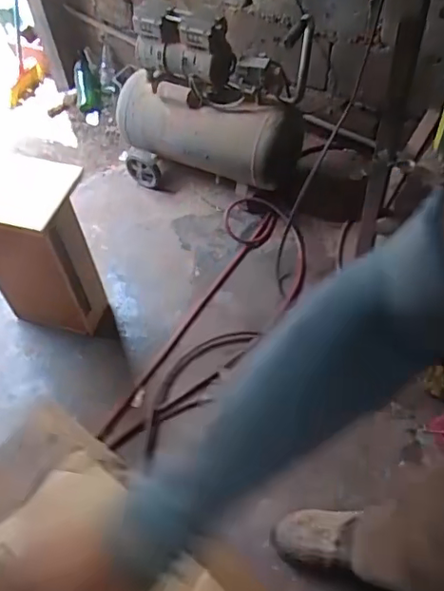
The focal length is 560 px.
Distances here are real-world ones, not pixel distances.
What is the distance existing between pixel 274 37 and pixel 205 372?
1106 millimetres

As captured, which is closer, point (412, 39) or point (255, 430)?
point (255, 430)

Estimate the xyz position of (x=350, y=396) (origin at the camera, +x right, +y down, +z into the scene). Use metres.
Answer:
(0.088, 0.068, 0.396)

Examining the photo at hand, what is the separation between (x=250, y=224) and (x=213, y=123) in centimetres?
36.5

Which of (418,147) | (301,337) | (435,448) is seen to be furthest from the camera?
(418,147)

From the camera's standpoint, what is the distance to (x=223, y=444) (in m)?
0.395

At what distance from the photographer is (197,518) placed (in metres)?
0.379

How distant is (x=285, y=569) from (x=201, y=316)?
2.230ft

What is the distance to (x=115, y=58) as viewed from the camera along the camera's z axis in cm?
232.9

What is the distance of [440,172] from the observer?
4.686 feet

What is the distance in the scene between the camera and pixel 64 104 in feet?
8.296

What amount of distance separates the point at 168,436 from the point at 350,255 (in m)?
0.824

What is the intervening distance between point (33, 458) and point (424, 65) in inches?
56.30

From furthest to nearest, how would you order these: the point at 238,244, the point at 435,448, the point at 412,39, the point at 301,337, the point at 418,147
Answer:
the point at 238,244 → the point at 418,147 → the point at 435,448 → the point at 412,39 → the point at 301,337

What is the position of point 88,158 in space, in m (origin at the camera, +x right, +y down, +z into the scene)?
(-0.533, -0.551, 2.193)

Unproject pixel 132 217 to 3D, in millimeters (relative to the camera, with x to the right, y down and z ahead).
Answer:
(-306, -271, 1896)

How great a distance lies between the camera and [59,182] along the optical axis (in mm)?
1273

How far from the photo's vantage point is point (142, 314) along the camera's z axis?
1696 mm

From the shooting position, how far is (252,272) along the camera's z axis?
5.642 feet

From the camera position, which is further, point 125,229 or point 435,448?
point 125,229

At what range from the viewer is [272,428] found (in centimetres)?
40.0

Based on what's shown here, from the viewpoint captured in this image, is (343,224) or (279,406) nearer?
(279,406)

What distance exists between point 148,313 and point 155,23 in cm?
85.6
